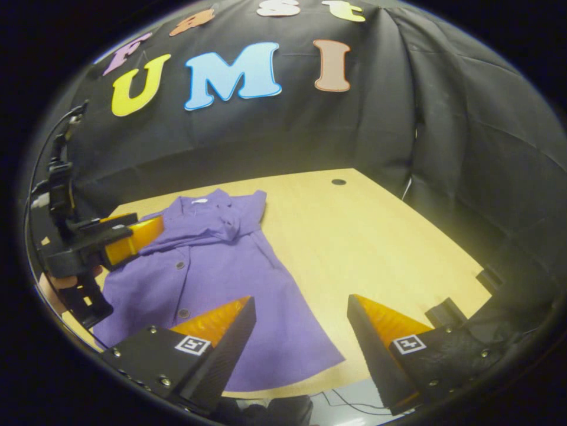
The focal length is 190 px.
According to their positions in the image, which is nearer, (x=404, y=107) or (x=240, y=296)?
(x=240, y=296)

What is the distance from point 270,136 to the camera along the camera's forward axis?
0.661 meters

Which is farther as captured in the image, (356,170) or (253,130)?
(356,170)

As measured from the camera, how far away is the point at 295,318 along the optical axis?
0.812 ft

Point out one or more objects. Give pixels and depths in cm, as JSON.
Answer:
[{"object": "garment", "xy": [218, 278], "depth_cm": 31.9}]

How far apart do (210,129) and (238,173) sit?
0.229 meters

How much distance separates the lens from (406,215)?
46.1 cm

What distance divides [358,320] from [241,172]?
0.717m

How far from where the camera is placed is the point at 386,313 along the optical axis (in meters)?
0.096

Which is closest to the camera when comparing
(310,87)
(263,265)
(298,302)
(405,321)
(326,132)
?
(405,321)

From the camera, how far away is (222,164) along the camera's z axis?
694 millimetres

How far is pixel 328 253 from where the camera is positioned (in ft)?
1.218

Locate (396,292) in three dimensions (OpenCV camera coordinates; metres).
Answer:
(0.196, 0.160, 0.264)

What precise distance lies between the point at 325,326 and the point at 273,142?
0.673m

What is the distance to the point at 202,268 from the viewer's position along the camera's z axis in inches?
13.36

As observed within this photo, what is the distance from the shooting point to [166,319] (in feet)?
0.745

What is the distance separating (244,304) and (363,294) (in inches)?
9.31

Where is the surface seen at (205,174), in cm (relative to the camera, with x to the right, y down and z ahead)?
(-31.4, -17.6, 70.5)
